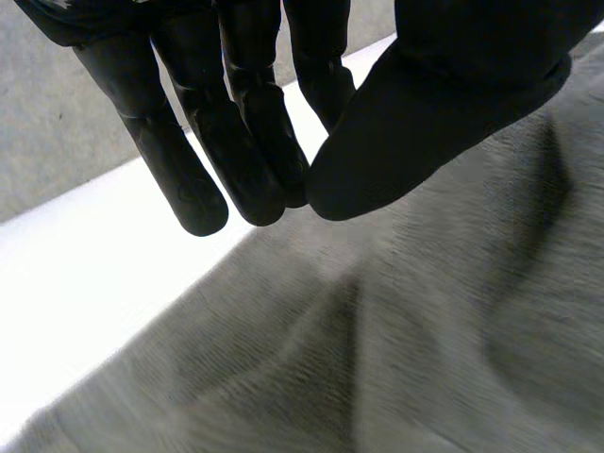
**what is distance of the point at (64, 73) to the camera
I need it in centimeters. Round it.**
52 cm.

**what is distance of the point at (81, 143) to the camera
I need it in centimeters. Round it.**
56 cm.

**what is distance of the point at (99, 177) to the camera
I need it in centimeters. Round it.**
58 cm.

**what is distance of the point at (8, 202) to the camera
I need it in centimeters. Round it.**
54 cm.

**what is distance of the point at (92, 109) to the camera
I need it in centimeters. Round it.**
55 cm.

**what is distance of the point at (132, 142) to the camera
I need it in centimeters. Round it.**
60 cm.

